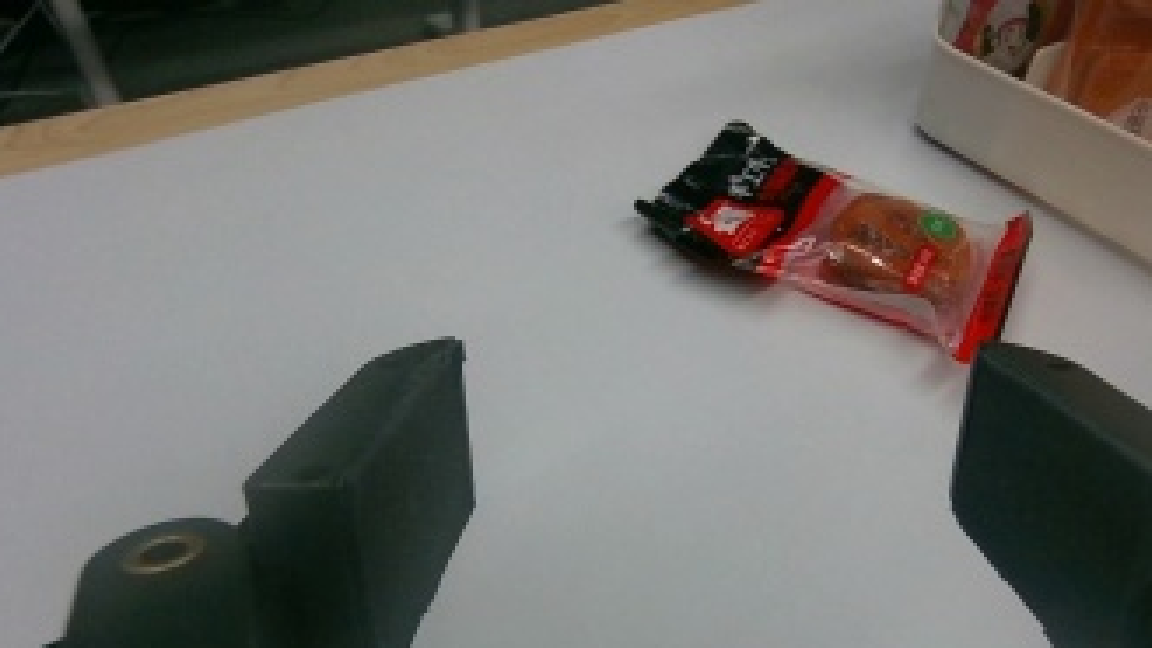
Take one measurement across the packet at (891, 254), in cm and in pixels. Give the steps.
Physical size ≈ 15.0 cm
Edge pixels: (672, 181), (1011, 294)
Size in pixels = sqrt((1011 - 672)^2 + (294 - 181)^2) = 357 px
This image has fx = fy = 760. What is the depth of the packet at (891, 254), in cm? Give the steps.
Distance from the camera = focal length * physical size / size in pixels = 760 * 15.0 / 357 = 31.9 cm
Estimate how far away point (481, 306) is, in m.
0.281
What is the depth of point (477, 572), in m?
0.211
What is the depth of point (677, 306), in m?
0.295
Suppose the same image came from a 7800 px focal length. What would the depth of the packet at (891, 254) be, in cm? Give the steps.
Distance from the camera = focal length * physical size / size in pixels = 7800 * 15.0 / 357 = 327.7 cm
